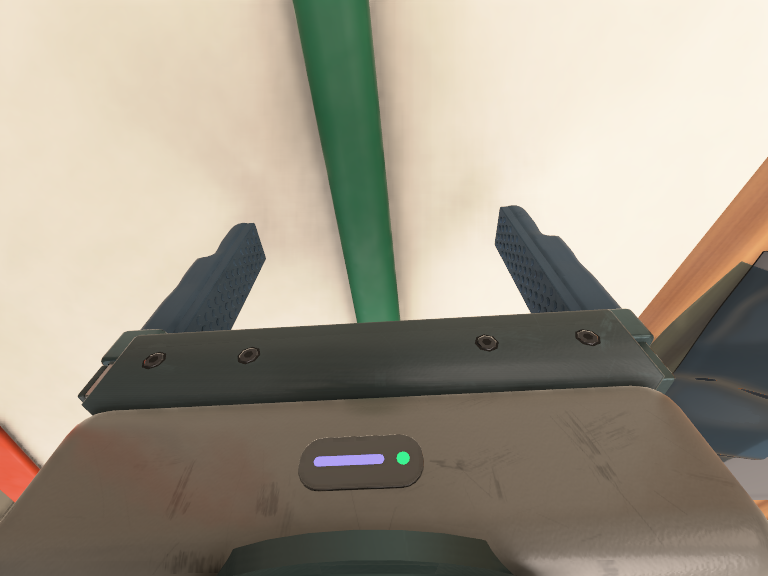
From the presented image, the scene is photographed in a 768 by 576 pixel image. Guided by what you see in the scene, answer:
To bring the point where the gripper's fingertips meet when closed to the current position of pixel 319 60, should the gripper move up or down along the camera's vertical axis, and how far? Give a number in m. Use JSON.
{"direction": "up", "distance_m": 0.060}

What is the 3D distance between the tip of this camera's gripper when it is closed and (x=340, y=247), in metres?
0.046

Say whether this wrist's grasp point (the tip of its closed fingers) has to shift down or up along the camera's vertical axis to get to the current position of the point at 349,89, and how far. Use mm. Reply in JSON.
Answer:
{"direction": "up", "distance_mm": 52}

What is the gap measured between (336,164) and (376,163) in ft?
0.059

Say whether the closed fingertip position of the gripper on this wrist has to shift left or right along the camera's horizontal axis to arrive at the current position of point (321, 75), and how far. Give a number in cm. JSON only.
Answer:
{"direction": "left", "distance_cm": 2.1}

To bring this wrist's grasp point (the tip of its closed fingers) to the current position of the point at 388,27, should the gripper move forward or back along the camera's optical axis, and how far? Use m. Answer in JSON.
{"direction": "back", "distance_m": 0.022}

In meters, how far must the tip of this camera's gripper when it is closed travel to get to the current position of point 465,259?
0.070

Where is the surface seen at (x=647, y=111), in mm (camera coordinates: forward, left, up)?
(159, -122, 82)

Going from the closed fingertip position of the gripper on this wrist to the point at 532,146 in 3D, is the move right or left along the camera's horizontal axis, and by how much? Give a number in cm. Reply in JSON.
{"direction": "right", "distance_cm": 7.6}

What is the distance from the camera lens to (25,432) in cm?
32.1

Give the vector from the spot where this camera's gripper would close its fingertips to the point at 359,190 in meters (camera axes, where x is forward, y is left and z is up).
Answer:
(-0.003, 0.008, 0.019)

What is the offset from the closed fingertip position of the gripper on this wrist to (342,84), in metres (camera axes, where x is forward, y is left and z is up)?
(-0.029, 0.013, 0.053)

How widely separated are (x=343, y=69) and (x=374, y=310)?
0.121 meters

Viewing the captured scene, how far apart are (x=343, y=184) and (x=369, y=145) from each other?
2.1 centimetres

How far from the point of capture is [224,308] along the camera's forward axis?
125mm

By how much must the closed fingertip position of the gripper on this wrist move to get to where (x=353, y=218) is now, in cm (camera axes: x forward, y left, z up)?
(0.6, 1.2, 0.8)

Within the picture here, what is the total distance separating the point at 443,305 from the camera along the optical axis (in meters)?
0.230

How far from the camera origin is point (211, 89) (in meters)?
0.153

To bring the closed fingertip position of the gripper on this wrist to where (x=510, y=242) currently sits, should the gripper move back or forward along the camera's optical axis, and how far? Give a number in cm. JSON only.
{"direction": "back", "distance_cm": 1.9}

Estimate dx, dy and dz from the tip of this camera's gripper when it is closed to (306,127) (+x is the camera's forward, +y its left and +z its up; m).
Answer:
(0.001, 0.034, 0.051)
